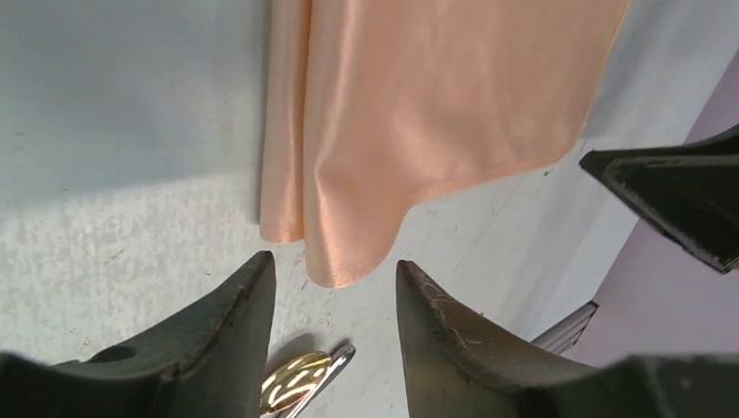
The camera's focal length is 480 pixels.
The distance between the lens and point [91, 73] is 11.6 centimetres.
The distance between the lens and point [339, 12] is 15.0 centimetres.
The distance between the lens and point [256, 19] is 14.0 centimetres.
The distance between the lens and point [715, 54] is 50.5 centimetres.
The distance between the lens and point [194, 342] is 7.9 centimetres.
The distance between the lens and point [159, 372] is 5.9 centimetres.
